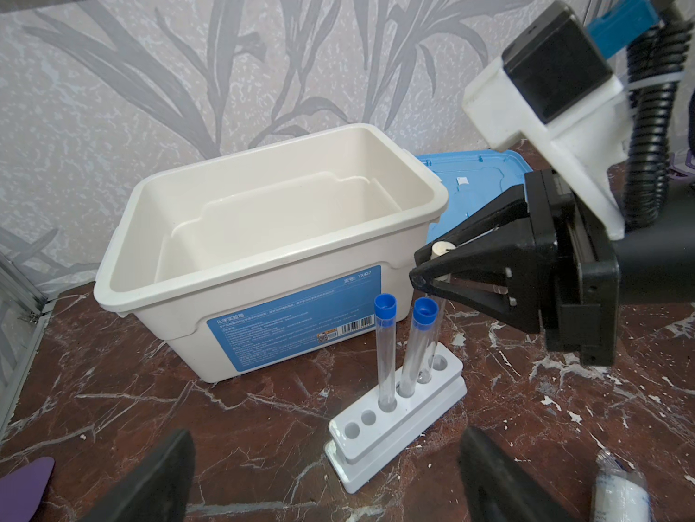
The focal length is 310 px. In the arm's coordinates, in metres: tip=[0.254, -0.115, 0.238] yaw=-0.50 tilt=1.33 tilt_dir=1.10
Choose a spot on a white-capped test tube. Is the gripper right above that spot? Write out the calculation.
White-capped test tube: at (441, 248)
Where the gripper would land: below the image
Gap right in the image: about 0.076 m
Gap up in the image: about 0.127 m
Image right, in the arm's axes = (cos(yaw), sin(yaw)) = (cos(-0.50), sin(-0.50)) = (0.878, -0.479)
Image up, in the arm's axes = (-sin(yaw), cos(yaw)) = (0.479, 0.878)
Move = gap right * image right + gap up * image up = 0.076 * (0.878, -0.479) + 0.127 * (0.479, 0.878) = (0.128, 0.075) m
Goal = tip + move = (0.254, -0.115) + (0.128, 0.075) = (0.382, -0.040) m
Distance to move = sqrt(0.128^2 + 0.075^2) = 0.148 m
Lined up (within 0.02 m)? 0.148 >= 0.02, so no
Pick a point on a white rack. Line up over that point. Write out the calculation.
White rack: at (398, 424)
Where the gripper would land: below the image
Gap right in the image: about 0.045 m
Gap up in the image: about 0.088 m
Image right, in the arm's axes = (cos(yaw), sin(yaw)) = (cos(-0.50), sin(-0.50)) = (0.878, -0.479)
Image up, in the arm's axes = (-sin(yaw), cos(yaw)) = (0.479, 0.878)
Move = gap right * image right + gap up * image up = 0.045 * (0.878, -0.479) + 0.088 * (0.479, 0.878) = (0.082, 0.056) m
Goal = tip + move = (0.254, -0.115) + (0.082, 0.056) = (0.336, -0.059) m
Distance to move = sqrt(0.082^2 + 0.056^2) = 0.099 m
Lined up already (within 0.02 m)? 0.099 >= 0.02, so no
